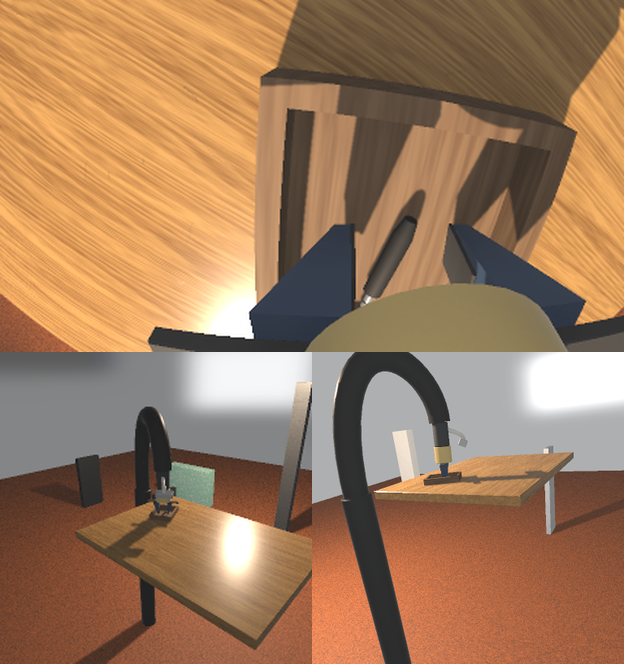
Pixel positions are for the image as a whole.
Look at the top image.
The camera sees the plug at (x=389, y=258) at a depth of 0.122 m.
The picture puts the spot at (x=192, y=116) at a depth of 0.118 m.
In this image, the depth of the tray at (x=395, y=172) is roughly 0.117 m.
